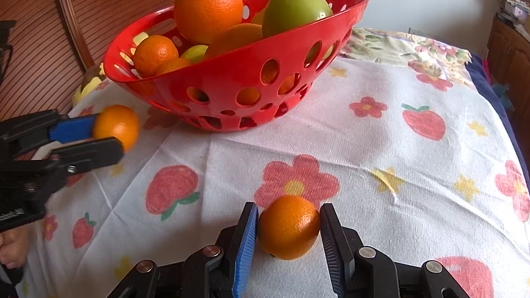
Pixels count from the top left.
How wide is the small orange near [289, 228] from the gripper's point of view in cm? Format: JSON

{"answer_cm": 3.1}

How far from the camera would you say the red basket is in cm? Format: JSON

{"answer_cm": 12.4}

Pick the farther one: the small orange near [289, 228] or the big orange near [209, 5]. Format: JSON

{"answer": "big orange"}

